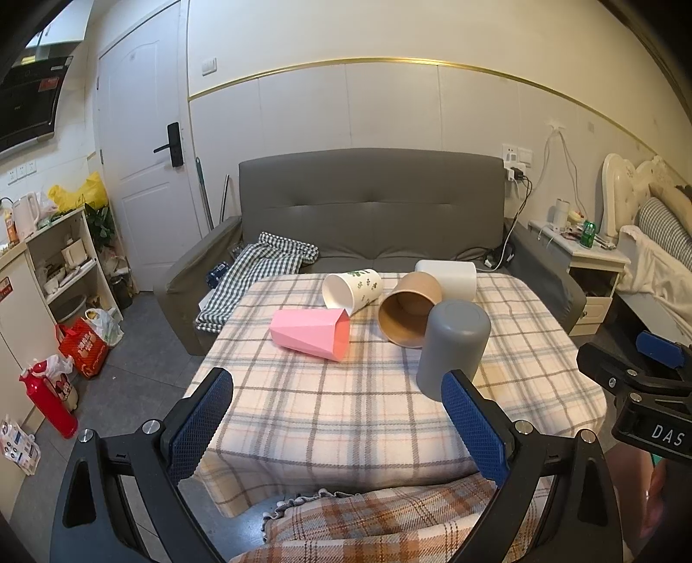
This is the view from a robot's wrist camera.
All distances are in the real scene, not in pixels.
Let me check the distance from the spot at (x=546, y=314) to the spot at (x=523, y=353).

14.2 centimeters

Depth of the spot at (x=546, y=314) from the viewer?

37.9 centimeters

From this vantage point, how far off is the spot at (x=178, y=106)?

94.6 centimeters

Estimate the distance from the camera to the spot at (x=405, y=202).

98.7 centimeters

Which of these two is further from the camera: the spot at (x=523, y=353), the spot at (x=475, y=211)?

the spot at (x=475, y=211)

